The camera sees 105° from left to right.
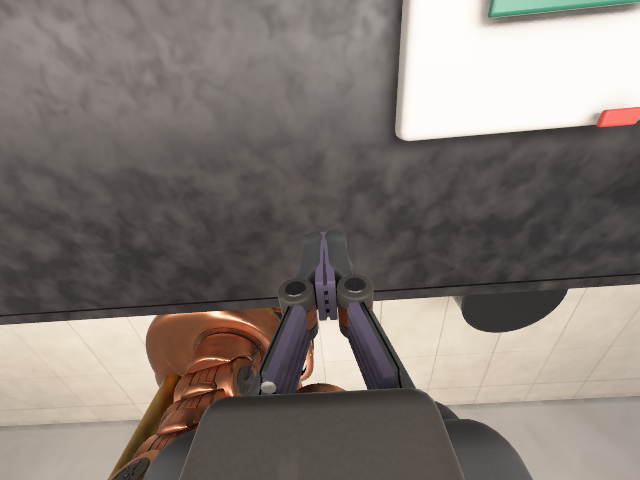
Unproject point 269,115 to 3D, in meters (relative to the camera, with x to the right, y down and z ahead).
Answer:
(-0.068, -0.168, 0.332)

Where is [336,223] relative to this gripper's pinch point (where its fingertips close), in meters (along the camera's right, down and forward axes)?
(0.024, -0.040, 0.274)

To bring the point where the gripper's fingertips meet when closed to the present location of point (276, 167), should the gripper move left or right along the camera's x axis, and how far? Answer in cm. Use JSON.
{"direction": "left", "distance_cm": 6.7}

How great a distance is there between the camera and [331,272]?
0.109 metres

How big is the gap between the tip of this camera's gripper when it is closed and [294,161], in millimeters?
262

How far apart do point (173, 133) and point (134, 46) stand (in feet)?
0.322

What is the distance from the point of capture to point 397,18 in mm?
284

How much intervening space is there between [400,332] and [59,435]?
335.0 cm

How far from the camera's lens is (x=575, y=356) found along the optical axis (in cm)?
197.4

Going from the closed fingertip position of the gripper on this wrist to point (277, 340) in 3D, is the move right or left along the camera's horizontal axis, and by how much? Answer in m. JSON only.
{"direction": "left", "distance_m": 0.017}

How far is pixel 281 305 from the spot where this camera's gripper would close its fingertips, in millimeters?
44

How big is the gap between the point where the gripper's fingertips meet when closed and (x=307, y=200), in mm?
266

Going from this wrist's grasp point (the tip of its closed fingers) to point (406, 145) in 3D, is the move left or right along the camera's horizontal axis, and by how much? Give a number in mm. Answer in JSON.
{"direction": "right", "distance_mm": 120}

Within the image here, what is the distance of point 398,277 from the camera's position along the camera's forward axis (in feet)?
1.523

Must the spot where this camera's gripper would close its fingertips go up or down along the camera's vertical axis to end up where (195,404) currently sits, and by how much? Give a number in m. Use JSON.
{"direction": "down", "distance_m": 0.295}

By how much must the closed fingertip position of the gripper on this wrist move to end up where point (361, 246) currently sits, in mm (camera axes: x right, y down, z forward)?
(70, -1, 295)

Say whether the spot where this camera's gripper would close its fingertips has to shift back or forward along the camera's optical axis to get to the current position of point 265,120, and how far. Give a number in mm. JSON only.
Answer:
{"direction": "forward", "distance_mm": 199}

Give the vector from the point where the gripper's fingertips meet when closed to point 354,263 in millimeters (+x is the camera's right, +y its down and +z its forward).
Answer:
(60, 30, 313)

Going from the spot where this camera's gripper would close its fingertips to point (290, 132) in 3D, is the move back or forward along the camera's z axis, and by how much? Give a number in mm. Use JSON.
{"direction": "forward", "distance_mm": 206}

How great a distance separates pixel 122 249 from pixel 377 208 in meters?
0.446
